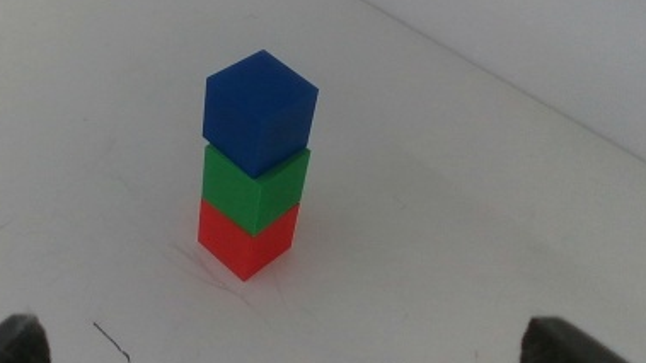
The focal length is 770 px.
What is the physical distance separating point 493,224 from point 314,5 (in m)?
0.304

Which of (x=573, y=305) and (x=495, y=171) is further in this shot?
(x=495, y=171)

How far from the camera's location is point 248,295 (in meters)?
0.553

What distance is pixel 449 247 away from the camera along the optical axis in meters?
0.612

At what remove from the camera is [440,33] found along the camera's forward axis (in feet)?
2.579

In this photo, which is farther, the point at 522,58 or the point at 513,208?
the point at 522,58

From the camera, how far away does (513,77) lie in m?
0.763

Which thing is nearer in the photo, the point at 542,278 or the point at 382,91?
the point at 542,278

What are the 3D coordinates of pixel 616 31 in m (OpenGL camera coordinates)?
(0.246, 0.127, -0.677)

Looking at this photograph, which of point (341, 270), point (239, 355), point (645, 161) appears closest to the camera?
point (239, 355)

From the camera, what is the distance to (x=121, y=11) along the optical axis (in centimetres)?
73.2

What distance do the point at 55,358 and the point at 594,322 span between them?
38.3cm

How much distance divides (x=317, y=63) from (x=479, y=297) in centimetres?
27.2

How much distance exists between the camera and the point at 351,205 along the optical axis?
0.623 meters

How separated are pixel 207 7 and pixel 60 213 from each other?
28.7 centimetres

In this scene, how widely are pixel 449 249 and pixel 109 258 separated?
259mm

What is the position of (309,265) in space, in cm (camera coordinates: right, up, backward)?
(-1.0, -6.2, -58.0)

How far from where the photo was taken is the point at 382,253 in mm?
599

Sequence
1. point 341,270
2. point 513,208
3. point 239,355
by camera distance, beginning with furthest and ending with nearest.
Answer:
point 513,208 → point 341,270 → point 239,355

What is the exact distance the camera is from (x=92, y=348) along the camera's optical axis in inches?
19.90

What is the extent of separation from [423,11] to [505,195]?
0.226 meters

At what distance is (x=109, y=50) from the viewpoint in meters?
0.691

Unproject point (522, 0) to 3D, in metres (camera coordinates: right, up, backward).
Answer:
(0.179, 0.163, -0.715)
